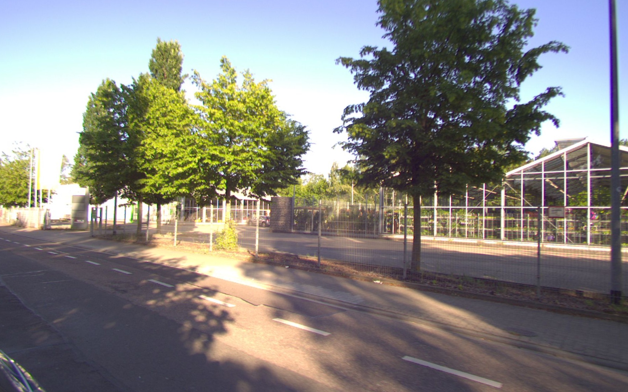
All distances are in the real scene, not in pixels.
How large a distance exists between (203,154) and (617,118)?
9.94m

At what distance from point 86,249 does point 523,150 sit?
1301cm

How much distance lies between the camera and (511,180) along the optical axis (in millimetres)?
7591

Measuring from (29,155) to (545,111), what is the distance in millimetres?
43358

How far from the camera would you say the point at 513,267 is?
10291 mm

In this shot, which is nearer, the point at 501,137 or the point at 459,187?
the point at 459,187

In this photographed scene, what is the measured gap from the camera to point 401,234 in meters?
23.8

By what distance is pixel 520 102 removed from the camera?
7.78 m

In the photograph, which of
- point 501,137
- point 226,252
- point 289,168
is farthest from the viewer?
point 289,168

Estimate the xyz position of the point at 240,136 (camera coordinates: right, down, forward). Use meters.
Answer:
(-2.73, -2.13, 12.91)

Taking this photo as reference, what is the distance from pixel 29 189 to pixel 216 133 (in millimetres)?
32640

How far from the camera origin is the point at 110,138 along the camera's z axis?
15937 mm

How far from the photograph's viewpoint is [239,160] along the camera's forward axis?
1110cm

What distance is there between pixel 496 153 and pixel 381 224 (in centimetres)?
1705

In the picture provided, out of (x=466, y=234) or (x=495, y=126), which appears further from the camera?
(x=466, y=234)

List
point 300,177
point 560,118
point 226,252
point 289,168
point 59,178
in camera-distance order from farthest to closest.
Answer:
point 59,178, point 300,177, point 289,168, point 226,252, point 560,118

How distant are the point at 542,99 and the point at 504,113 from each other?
811mm

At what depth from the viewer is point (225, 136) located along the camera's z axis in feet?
42.3

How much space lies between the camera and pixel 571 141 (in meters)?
19.6

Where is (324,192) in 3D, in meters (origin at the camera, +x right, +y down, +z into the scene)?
(2.13, -0.62, 70.92)

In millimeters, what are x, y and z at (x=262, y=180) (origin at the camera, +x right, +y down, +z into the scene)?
(-1751, -524, 11974)

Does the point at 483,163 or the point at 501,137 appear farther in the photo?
the point at 501,137

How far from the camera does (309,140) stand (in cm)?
1317
